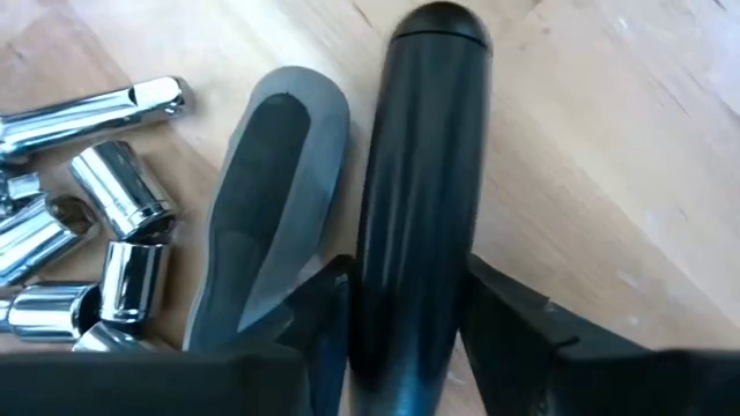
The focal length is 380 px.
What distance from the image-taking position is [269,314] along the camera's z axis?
68 mm

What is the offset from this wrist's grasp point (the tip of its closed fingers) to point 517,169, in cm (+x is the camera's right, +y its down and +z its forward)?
(3.3, -2.9, 0.0)

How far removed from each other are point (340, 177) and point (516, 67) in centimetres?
6.2

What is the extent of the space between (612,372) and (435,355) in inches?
1.68

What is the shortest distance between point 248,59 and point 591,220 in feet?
0.371

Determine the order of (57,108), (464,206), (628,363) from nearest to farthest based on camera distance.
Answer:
(628,363) < (464,206) < (57,108)

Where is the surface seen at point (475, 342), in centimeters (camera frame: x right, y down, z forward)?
(2.6, 3.3, 9.0)

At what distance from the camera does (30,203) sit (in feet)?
0.328

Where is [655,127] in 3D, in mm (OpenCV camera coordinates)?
(84, -23, 109)

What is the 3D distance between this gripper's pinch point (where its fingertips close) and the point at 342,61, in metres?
0.065

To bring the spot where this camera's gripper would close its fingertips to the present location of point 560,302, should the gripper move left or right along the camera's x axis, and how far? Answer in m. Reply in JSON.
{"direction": "right", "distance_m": 0.045}

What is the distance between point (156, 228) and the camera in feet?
0.334

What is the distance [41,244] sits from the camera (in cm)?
9.9

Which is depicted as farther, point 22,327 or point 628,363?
point 22,327

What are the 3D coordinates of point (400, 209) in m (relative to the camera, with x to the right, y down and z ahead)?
(0.007, 0.001, 0.080)

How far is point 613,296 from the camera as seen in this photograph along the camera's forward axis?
10.6cm

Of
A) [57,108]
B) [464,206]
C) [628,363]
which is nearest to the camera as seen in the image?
[628,363]

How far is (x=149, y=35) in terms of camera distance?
11.6 cm

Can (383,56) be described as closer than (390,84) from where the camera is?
No

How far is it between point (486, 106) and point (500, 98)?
3.1 cm

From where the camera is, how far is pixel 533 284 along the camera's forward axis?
0.107 m

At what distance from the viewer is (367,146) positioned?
11.2 centimetres

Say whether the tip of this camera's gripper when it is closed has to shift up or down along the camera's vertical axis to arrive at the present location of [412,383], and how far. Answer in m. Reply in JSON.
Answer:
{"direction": "down", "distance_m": 0.022}

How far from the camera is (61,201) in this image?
102 millimetres

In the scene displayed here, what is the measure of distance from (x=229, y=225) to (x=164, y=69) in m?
0.064

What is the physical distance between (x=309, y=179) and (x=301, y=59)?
0.158 feet
